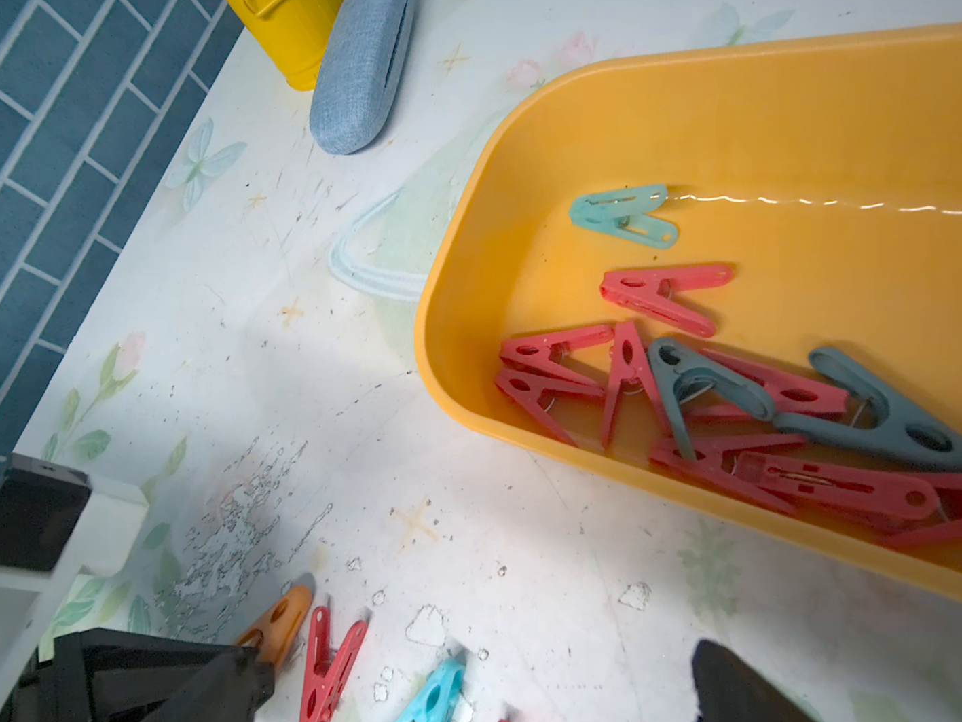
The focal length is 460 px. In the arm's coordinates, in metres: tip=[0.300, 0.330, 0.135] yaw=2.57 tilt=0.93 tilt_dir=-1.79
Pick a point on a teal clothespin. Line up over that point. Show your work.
Teal clothespin: pixel (432, 705)
Where the gripper would land: (579, 639)
Error right in the image ≈ -0.067 m
Error up in the image ≈ -0.027 m
Image right, in the arm's axes = (cos(yaw), sin(yaw)) = (cos(2.57), sin(2.57)) = (-0.841, 0.541)
Image up, in the arm's axes = (-sin(yaw), cos(yaw)) = (-0.541, -0.841)
Move = error right * image right + error up * image up = -0.067 * (-0.841, 0.541) + (-0.027) * (-0.541, -0.841) = (0.071, -0.014) m
New position = tip + move = (0.300, 0.330) + (0.071, -0.014) = (0.371, 0.316) m
Length of the move = sqrt(0.071^2 + (-0.014)^2) = 0.072 m
Lined up before moving (within 0.02 m)? 0.072 >= 0.02, so no
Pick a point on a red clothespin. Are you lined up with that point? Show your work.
Red clothespin: pixel (645, 289)
Where the gripper would land: (579, 639)
Error right in the image ≈ 0.047 m
Error up in the image ≈ 0.143 m
Image right, in the arm's axes = (cos(yaw), sin(yaw)) = (cos(2.57), sin(2.57)) = (-0.841, 0.541)
Image up, in the arm's axes = (-sin(yaw), cos(yaw)) = (-0.541, -0.841)
Move = error right * image right + error up * image up = 0.047 * (-0.841, 0.541) + 0.143 * (-0.541, -0.841) = (-0.117, -0.095) m
New position = tip + move = (0.300, 0.330) + (-0.117, -0.095) = (0.183, 0.235) m
Length of the move = sqrt((-0.117)^2 + (-0.095)^2) = 0.151 m
Lined up (within 0.02 m)? 0.151 >= 0.02, so no
